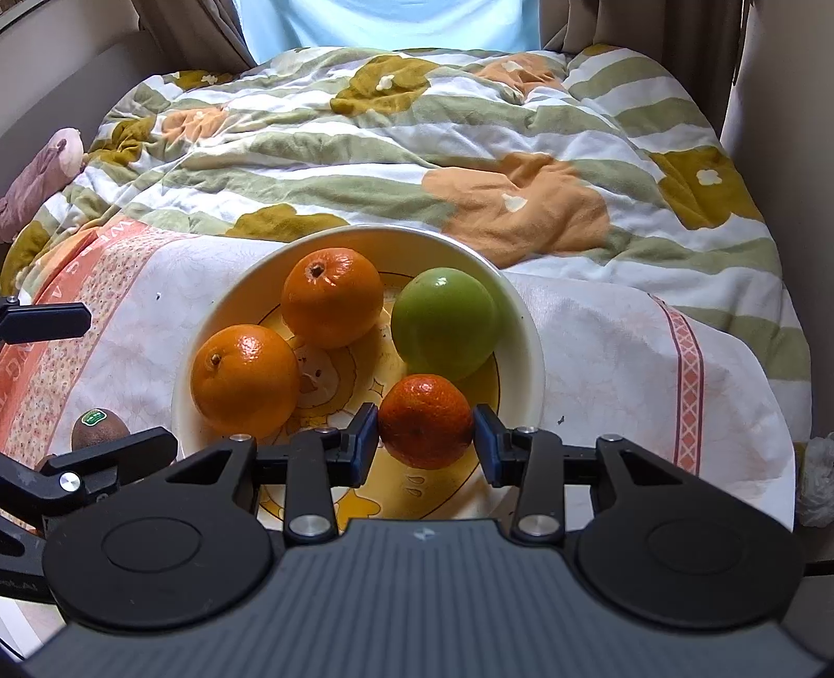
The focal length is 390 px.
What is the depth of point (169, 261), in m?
0.310
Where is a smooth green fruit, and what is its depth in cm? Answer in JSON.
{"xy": [443, 322], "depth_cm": 17.6}
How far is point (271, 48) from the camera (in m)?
1.222
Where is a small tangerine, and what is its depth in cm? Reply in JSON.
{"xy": [425, 420], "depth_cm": 13.0}
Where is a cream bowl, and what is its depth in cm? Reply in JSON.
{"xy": [524, 334], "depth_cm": 18.4}
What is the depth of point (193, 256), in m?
0.310
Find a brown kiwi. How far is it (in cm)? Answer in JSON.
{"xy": [99, 427], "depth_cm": 17.8}
